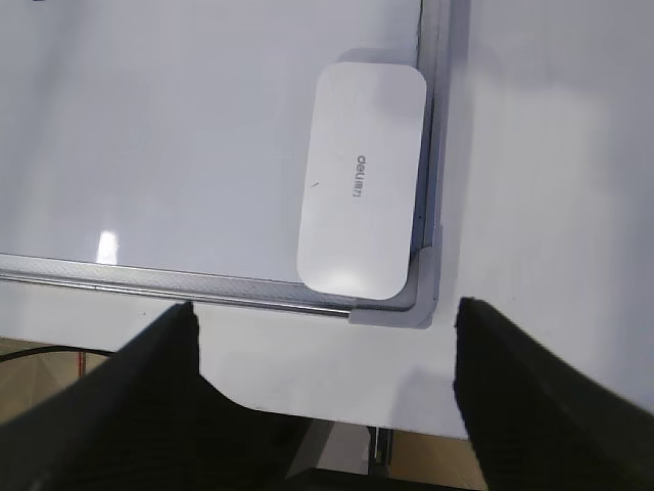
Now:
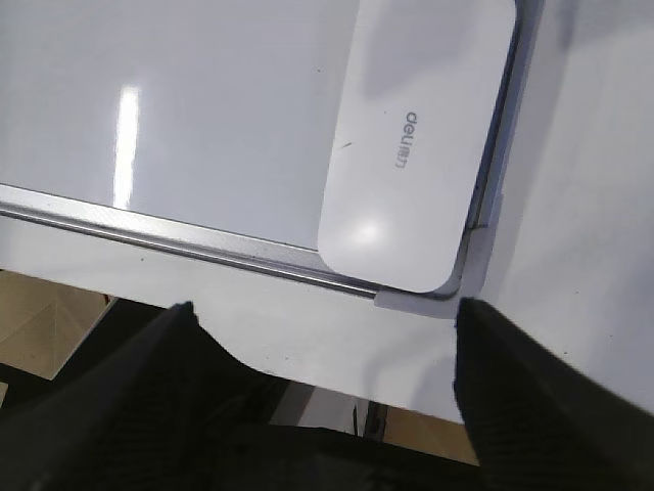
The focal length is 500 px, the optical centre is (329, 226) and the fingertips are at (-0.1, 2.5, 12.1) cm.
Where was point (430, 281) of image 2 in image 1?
[391, 286]
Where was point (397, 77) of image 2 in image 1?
[347, 131]
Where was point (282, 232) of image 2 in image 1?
[267, 271]
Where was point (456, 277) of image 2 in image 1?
[412, 291]
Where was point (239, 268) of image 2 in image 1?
[227, 304]
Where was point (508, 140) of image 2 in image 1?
[438, 182]
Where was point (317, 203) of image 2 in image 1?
[294, 243]
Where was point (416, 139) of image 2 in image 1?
[366, 174]
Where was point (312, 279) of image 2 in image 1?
[293, 307]
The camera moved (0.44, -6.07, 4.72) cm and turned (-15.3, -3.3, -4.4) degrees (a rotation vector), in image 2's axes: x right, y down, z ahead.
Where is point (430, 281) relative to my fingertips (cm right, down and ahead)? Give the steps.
Match in image 1: (391, 286)
Lens distortion: small
Corrected for the turn = (391, 286) rotated by (15.3, 3.3, 4.4) degrees = (421, 157)
Shift in y = 157 - 281 = -124 px
Pixels from centre = 157 - 226 = -69 px
Depth = (focal length · move down - pixels from centre · move ahead) / shift = (500 · (-6.07) - (-69) · 4.72) / (-124) = (-3035 - (-325.68)) / (-124) = -2709.32 / (-124) = 21.8 cm
Right of the camera = (x - centre x) · depth / focal length = (430 - 329) · 21.8 / 500 = 4.4 cm
Down from the camera = (y - centre y) · depth / focal length = (281 - 226) · 21.8 / 500 = 2.4 cm
Offset = (right, down, depth) - fingertips = (4.4, 2.4, 21.8) - (-0.1, 2.5, 12.1) = (4.5, -0.1, 9.7) cm
Would closing now pinch that exact spot? no
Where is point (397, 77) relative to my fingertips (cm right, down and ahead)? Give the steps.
Match in image 1: (347, 131)
Lens distortion: small
Corrected for the turn = (347, 131) rotated by (15.3, 3.3, 4.4) degrees = (393, -16)
Shift in y = -16 - 77 = -93 px
Pixels from centre = -16 - 226 = -242 px
Depth = (focal length · move down - pixels from centre · move ahead) / shift = (500 · (-6.07) - (-242) · 4.72) / (-93) = (-3035 - (-1142.24)) / (-93) = -1892.76 / (-93) = 20.4 cm
Right of the camera = (x - centre x) · depth / focal length = (397 - 329) · 20.4 / 500 = 2.8 cm
Down from the camera = (y - centre y) · depth / focal length = (77 - 226) · 20.4 / 500 = -6.1 cm
Offset = (right, down, depth) - fingertips = (2.8, -6.1, 20.4) - (-0.1, 2.5, 12.1) = (2.9, -8.6, 8.3) cm
Would closing now pinch that exact spot? no
